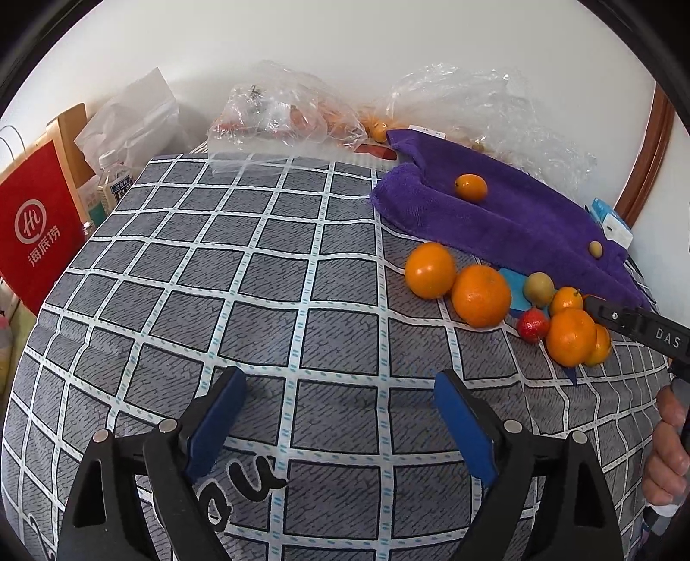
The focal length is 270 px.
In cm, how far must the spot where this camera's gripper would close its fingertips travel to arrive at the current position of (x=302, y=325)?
2.9

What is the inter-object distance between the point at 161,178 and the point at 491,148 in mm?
465

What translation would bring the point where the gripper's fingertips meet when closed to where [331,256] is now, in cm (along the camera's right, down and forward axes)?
(-0.5, -6.2, 3.6)

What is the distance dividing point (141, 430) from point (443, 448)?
0.135 m

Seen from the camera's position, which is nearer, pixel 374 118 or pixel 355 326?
pixel 355 326

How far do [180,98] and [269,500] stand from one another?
0.649 meters

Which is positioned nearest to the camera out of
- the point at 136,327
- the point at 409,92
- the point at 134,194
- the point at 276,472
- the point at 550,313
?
the point at 276,472

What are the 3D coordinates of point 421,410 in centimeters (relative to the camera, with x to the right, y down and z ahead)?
(3.7, 5.1, 11.2)

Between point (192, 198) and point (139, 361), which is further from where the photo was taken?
point (192, 198)

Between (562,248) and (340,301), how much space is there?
0.197 meters

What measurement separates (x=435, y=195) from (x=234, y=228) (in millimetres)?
147

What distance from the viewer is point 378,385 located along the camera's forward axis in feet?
0.386

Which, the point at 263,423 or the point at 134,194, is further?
the point at 134,194

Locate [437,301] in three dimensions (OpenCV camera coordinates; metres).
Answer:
(0.060, 0.001, 0.157)

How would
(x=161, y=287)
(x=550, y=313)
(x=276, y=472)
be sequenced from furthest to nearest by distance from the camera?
(x=550, y=313) → (x=161, y=287) → (x=276, y=472)

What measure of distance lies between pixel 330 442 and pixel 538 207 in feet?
1.319

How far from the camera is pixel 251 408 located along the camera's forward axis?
104mm

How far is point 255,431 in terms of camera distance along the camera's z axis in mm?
97

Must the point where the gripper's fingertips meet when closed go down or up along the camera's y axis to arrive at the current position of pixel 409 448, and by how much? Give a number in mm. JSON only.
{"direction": "down", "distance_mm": 29}

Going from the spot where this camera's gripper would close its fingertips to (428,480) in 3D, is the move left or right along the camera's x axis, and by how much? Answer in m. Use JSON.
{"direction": "right", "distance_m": 0.037}

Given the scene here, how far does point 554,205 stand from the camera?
29.0cm

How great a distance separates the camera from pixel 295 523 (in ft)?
0.242

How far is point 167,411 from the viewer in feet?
0.301

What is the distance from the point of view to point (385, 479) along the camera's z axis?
0.089 m

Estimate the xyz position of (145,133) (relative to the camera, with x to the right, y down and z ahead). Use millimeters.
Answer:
(-318, -272, 278)

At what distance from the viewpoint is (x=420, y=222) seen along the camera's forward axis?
0.618ft

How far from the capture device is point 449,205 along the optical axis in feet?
0.571
